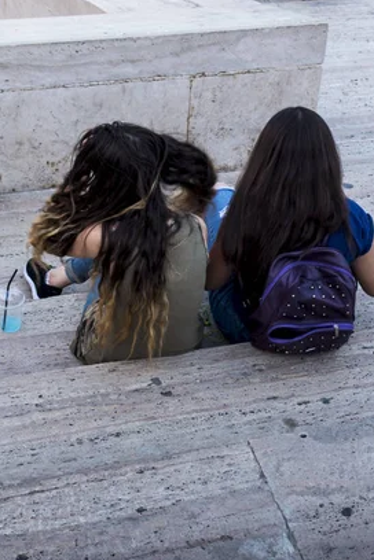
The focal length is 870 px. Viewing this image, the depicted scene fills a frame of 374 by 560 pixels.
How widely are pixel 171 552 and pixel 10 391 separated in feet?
3.56

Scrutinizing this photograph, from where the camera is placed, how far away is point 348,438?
9.32ft

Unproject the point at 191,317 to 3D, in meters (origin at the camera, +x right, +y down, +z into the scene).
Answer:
(0.02, 0.15, 3.42)

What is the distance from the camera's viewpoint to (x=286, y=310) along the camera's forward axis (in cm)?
315

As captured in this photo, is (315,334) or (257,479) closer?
(257,479)

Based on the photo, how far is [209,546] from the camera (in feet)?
7.78

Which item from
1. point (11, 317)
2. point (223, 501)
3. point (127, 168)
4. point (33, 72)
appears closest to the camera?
point (223, 501)

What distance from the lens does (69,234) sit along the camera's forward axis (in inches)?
125

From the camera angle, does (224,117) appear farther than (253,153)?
Yes

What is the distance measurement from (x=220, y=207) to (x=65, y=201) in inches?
41.2

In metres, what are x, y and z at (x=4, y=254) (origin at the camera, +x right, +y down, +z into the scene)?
(-1.00, -0.14, 4.74)

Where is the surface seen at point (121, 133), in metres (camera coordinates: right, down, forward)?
(-0.23, -0.52, 3.06)

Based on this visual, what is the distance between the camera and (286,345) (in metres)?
3.23

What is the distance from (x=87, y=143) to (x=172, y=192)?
401 mm

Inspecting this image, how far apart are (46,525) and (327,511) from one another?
0.81m

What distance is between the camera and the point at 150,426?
292 centimetres

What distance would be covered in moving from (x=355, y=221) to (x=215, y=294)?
28.2 inches

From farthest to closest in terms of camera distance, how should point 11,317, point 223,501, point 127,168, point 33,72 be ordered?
1. point 33,72
2. point 11,317
3. point 127,168
4. point 223,501

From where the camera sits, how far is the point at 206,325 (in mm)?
3992

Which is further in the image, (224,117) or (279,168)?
(224,117)

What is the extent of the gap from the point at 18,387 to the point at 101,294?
472 mm

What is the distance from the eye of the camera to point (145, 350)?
11.3 ft

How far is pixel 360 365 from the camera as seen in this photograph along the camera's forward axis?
10.8ft
